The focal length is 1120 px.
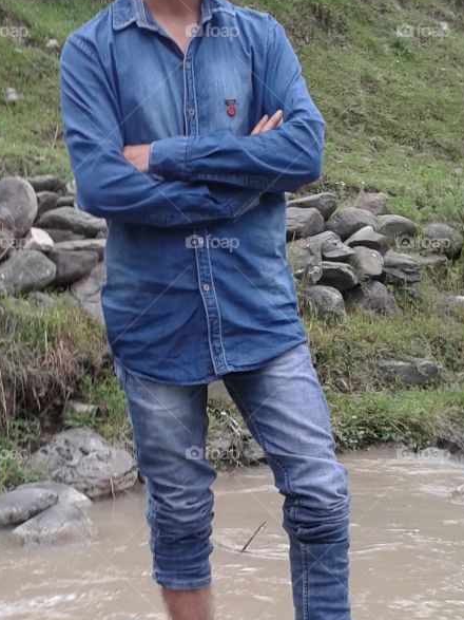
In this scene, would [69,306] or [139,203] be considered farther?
[69,306]

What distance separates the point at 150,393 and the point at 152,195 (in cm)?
42

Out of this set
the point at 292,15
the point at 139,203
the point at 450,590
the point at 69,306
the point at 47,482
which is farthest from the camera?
the point at 292,15

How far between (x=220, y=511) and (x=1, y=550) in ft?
3.65

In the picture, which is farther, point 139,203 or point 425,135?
point 425,135

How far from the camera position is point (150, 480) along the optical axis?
2.44 m

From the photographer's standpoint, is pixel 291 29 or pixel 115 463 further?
pixel 291 29

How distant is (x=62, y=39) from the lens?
402 inches

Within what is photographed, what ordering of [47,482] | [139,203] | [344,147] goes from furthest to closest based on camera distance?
1. [344,147]
2. [47,482]
3. [139,203]

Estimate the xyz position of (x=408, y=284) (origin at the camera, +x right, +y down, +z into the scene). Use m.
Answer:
(1.26, -0.18, 8.11)

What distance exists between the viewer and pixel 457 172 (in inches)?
415

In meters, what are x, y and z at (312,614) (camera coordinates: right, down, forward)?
(0.17, 0.65, 2.38)

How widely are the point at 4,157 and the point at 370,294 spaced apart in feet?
9.11

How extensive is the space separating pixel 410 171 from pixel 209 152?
8.23 meters

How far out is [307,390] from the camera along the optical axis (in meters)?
2.43

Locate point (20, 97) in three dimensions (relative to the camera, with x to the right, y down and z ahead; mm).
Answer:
(-1733, -1728, 9275)

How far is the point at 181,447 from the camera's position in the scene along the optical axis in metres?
2.39

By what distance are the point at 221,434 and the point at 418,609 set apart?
2514mm

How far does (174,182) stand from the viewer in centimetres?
234

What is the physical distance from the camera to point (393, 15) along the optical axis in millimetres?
13696

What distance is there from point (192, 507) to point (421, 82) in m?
10.6

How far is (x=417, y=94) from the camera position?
12.0 m

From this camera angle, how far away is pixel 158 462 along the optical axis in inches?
94.0
